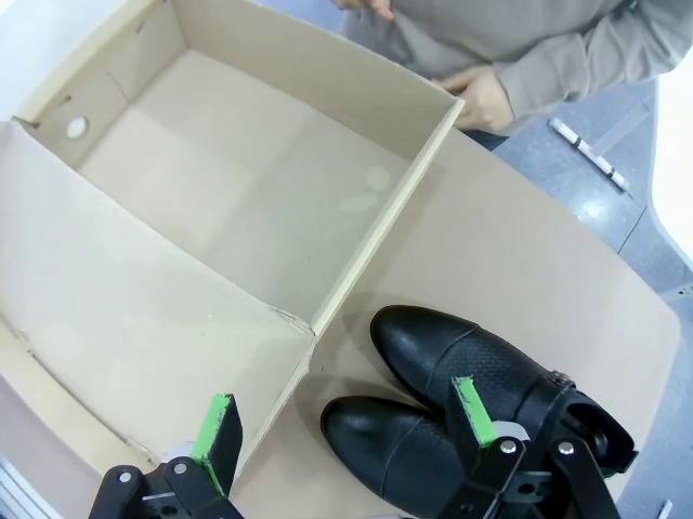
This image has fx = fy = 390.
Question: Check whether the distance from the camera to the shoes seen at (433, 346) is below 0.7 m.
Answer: Yes

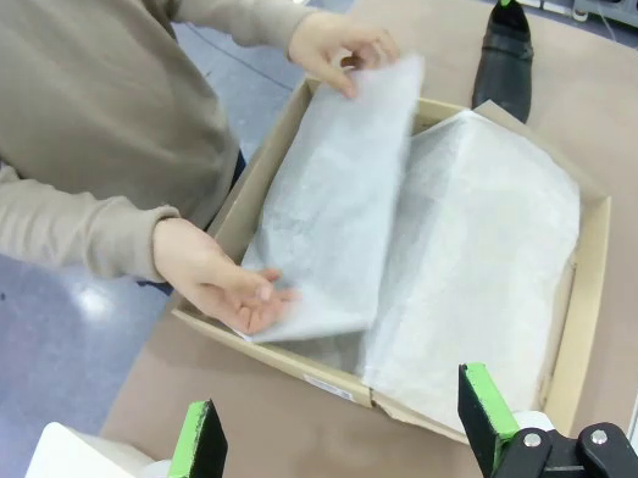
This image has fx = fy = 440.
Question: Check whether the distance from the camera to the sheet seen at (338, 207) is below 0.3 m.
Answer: No

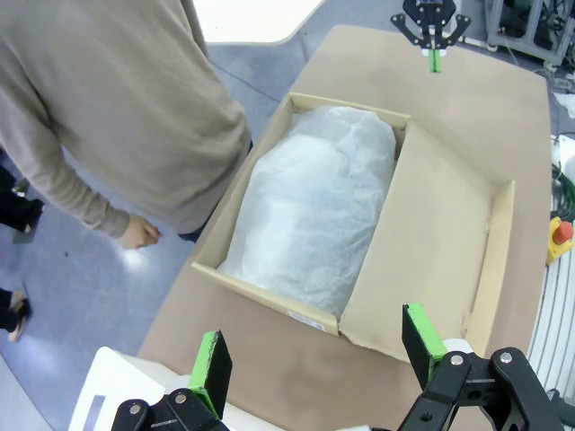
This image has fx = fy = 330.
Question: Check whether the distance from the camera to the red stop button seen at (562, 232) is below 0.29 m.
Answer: No

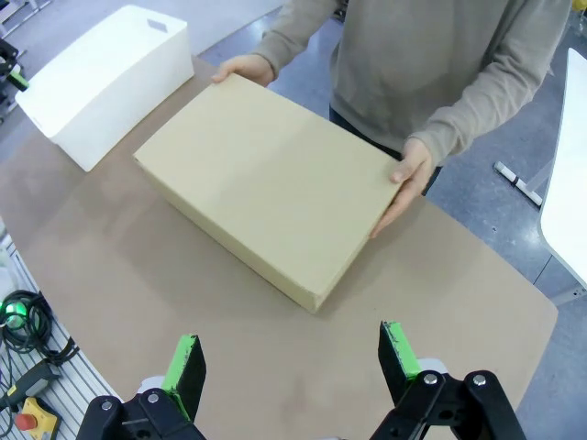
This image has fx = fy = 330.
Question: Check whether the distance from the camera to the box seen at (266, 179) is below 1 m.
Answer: Yes

